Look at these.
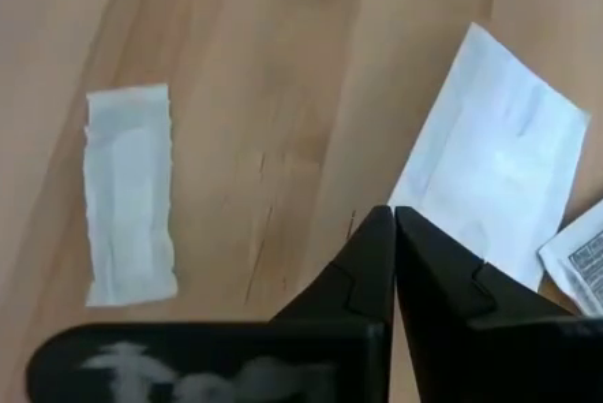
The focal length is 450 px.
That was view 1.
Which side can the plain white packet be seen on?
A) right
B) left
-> B)
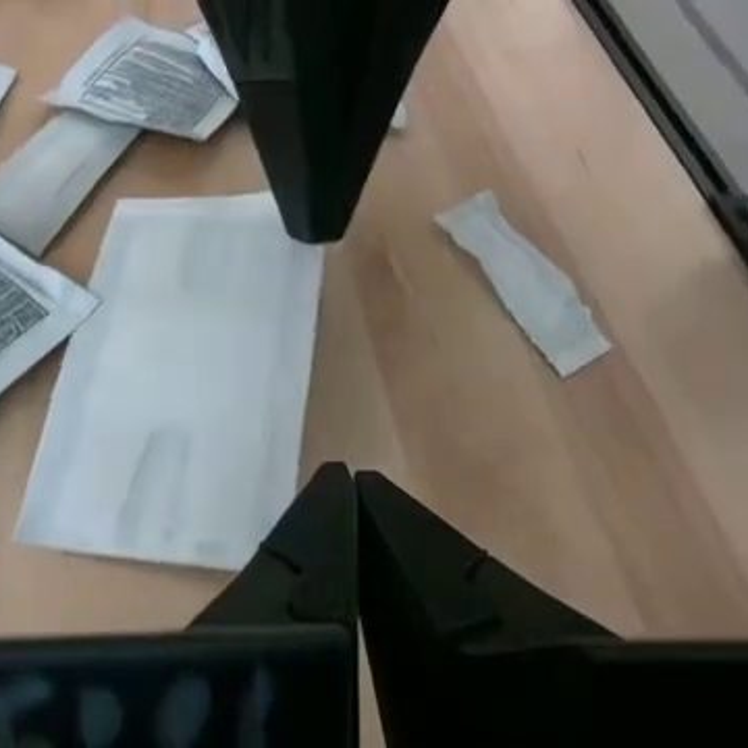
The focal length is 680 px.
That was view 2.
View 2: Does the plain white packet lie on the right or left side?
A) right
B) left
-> B)
